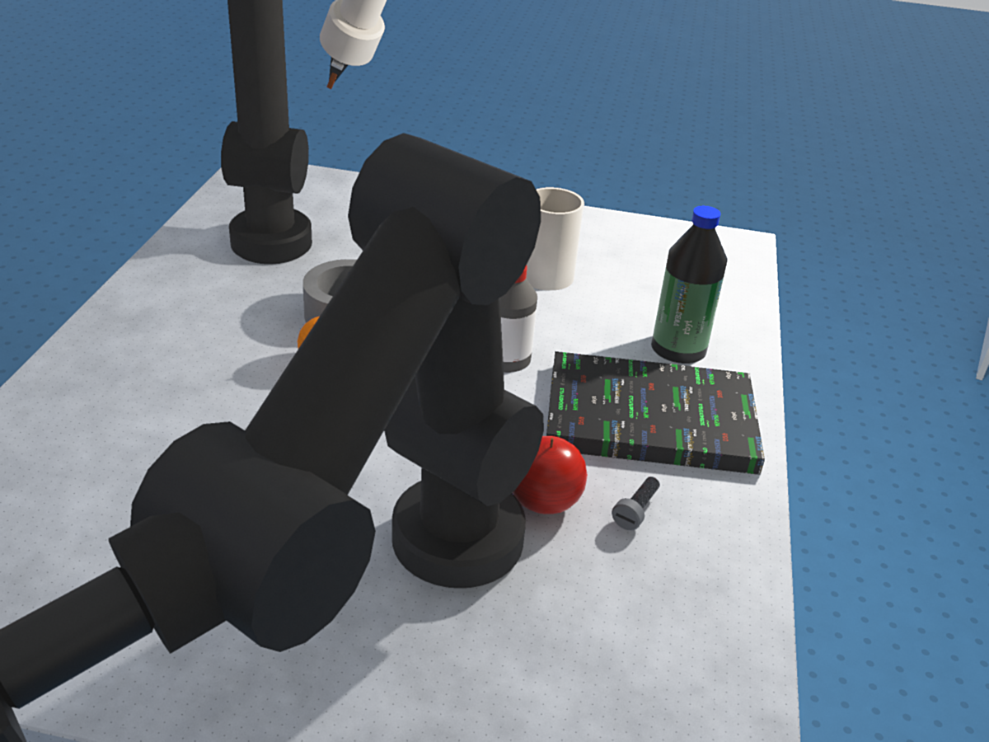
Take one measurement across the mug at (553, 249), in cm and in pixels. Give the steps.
True span ≈ 13.2 cm
Endpoints: (548, 289), (561, 189)
Apparent span = √((561 - 548)² + (289 - 189)²) = 101 px
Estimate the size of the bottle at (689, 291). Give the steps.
True span ≈ 19.0 cm
Endpoints: (674, 361), (709, 206)
Apparent span = √((709 - 674)² + (361 - 206)²) = 159 px
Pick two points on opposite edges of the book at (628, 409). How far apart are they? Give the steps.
True span ≈ 22.6 cm
Endpoints: (550, 400), (758, 424)
Apparent span = √((758 - 550)² + (424 - 400)²) = 209 px
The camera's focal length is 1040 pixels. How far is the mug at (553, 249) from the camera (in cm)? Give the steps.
Distance from the camera = focal length · true span / apparent span = 1040 · 13.2 / 101 = 135.9 cm
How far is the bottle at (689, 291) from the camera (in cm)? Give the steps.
Distance from the camera = focal length · true span / apparent span = 1040 · 19.0 / 159 = 124.3 cm
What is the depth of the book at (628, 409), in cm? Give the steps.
Distance from the camera = focal length · true span / apparent span = 1040 · 22.6 / 209 = 112.5 cm
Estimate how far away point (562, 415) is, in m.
1.106
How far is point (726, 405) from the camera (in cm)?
114.0
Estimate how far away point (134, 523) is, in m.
0.581
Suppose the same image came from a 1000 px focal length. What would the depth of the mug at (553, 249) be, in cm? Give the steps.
Distance from the camera = focal length · true span / apparent span = 1000 · 13.2 / 101 = 130.7 cm
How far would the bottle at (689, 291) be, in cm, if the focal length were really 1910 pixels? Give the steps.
Distance from the camera = focal length · true span / apparent span = 1910 · 19.0 / 159 = 228.2 cm
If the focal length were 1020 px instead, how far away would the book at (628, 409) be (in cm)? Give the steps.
Distance from the camera = focal length · true span / apparent span = 1020 · 22.6 / 209 = 110.3 cm
